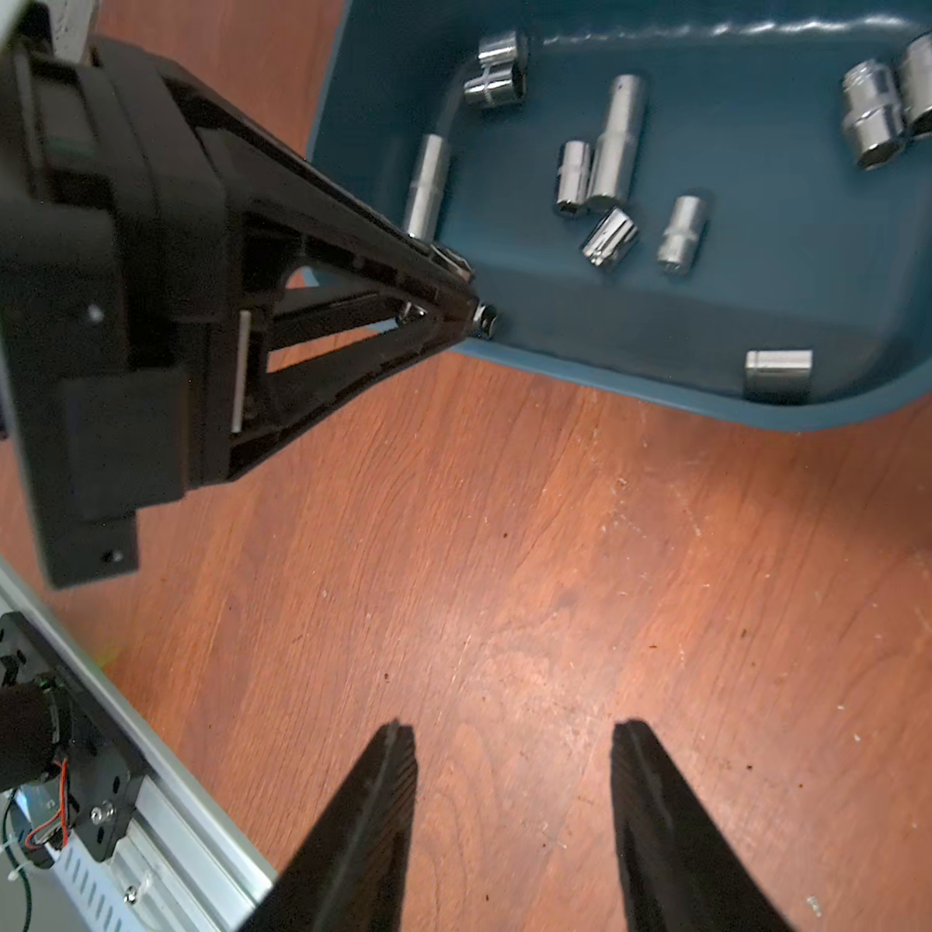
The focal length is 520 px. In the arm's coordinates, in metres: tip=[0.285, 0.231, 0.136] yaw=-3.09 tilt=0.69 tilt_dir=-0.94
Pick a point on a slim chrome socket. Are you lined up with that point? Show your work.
Slim chrome socket: at (615, 150)
Going straight down, the gripper lands at: (653, 626)
Gap right in the image: about -0.009 m
Gap up in the image: about 0.180 m
Image right, in the arm's axes = (cos(yaw), sin(yaw)) = (cos(-3.09), sin(-3.09)) = (-0.999, -0.052)
Image up, in the arm's axes = (-sin(yaw), cos(yaw)) = (0.052, -0.999)
Move = gap right * image right + gap up * image up = -0.009 * (-0.999, -0.052) + 0.180 * (0.052, -0.999) = (0.018, -0.179) m
Goal = tip + move = (0.285, 0.231) + (0.018, -0.179) = (0.303, 0.052) m
Distance to move = sqrt(0.018^2 + (-0.179)^2) = 0.180 m
Lined up (within 0.02 m)? 0.180 >= 0.02, so no
